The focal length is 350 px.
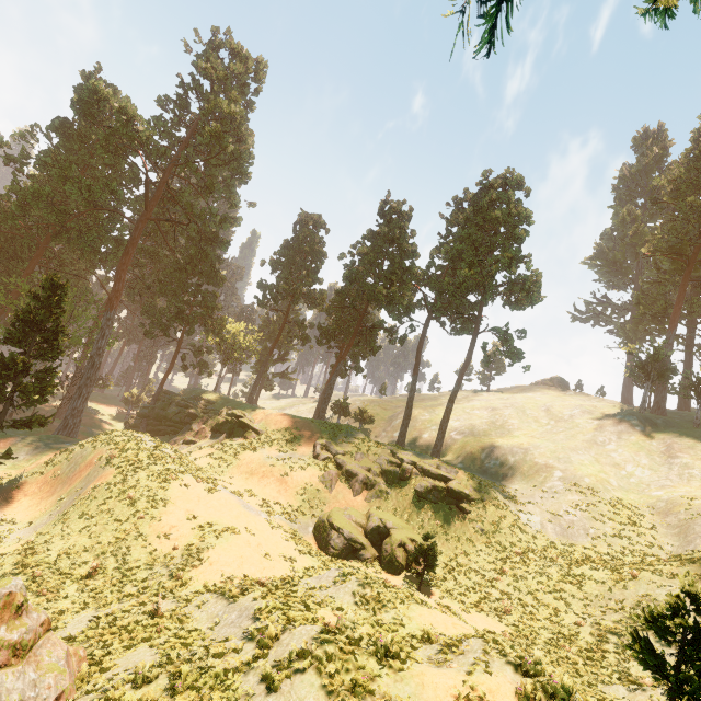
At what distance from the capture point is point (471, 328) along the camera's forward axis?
4506cm

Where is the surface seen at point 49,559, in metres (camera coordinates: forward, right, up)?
(17.95, -15.40, -10.69)

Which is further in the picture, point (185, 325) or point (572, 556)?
point (185, 325)

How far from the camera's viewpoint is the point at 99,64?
137 ft

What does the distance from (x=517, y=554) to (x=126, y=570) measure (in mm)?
24611

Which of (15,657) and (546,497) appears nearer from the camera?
(15,657)

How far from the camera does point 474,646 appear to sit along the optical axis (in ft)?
33.2

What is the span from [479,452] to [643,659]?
33665 mm

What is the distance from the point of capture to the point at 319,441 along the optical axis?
33938 millimetres

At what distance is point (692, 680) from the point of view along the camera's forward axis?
7242mm

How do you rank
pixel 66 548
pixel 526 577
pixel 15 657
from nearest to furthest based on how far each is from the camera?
pixel 15 657
pixel 66 548
pixel 526 577

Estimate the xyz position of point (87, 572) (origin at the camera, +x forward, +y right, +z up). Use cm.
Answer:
(1723, -1295, -1091)

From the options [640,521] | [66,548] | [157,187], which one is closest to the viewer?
[66,548]

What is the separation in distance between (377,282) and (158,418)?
108 ft

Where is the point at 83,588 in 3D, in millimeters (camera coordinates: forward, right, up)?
(16203, -12330, -11013)

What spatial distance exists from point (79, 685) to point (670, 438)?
50.4 meters

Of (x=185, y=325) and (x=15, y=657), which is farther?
(x=185, y=325)

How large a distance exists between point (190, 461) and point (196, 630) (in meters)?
16.3

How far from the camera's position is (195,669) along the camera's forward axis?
908cm

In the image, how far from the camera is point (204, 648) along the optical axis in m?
10.1

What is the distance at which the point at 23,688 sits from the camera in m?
7.84

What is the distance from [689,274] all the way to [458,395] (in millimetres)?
39701

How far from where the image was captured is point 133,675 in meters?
9.08
